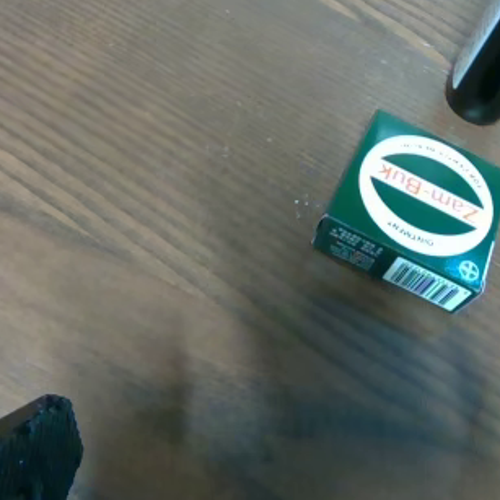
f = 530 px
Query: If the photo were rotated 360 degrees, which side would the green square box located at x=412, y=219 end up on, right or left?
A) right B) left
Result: A)
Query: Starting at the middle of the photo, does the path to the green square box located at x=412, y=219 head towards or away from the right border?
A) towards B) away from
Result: A)
